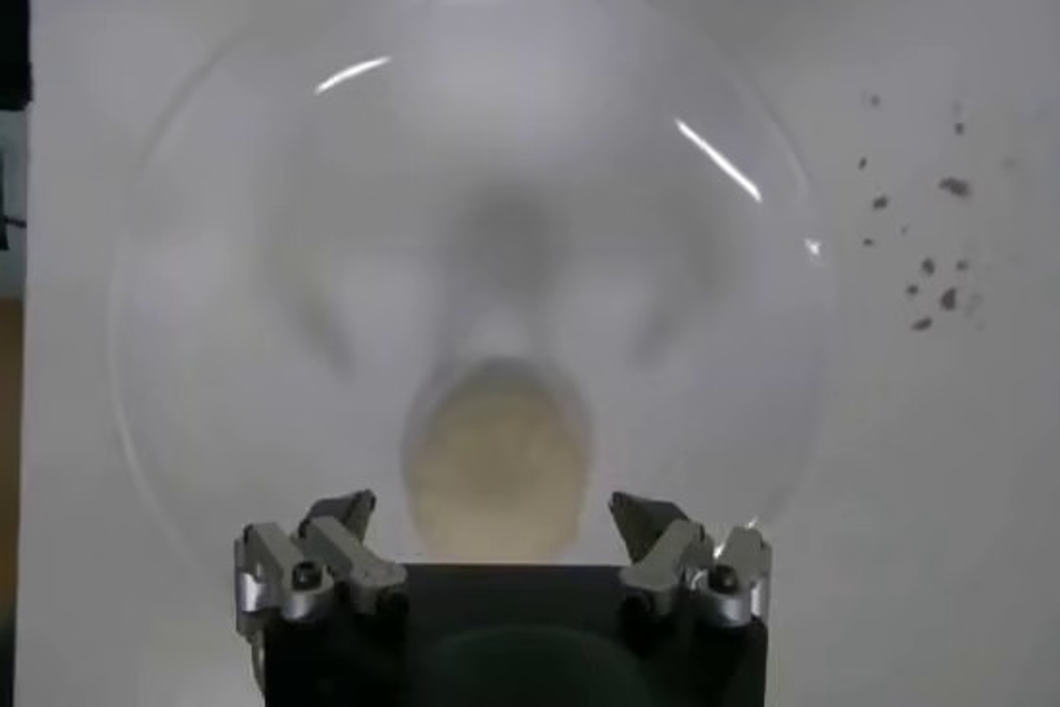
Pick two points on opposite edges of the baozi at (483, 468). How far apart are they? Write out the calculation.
Actual size ~ 8.3 cm
Edge pixels: (408, 468), (586, 468)
Size in the image = 586 - 408 = 178 px
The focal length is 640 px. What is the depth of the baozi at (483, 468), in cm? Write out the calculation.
Depth = focal length * actual size / size in the image = 640 * 8.3 / 178 = 29.8 cm
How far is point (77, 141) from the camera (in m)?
0.284
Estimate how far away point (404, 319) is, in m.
0.292
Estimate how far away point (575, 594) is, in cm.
15.6
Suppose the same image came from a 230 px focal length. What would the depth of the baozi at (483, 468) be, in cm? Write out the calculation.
Depth = focal length * actual size / size in the image = 230 * 8.3 / 178 = 10.7 cm
